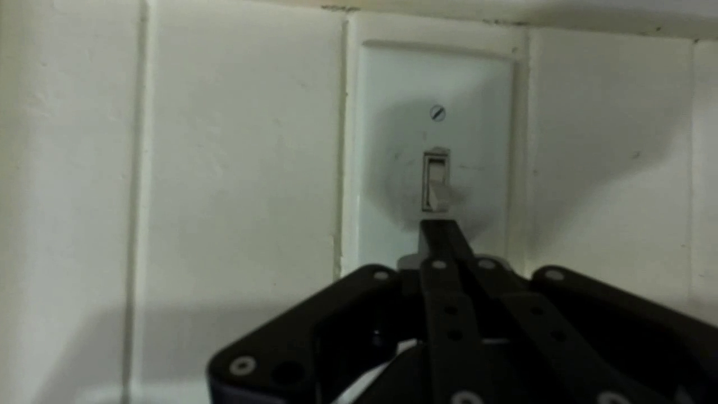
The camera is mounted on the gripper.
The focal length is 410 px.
In this picture, how far from the camera is the surface at <304, 47>?
=> Approx. 17.5cm.
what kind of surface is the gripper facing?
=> it's facing a pale wall with vertical grooves, like painted paneling.
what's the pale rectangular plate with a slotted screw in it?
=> it's the cover plate of a light switch.
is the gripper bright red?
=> no, it's black.
Please tell me the depth of the switch seen at <438, 190> as seen from the camera.
=> Approx. 17.7cm.
For this image, determine the depth of the surface at <428, 321>.
=> Approx. 9.3cm.
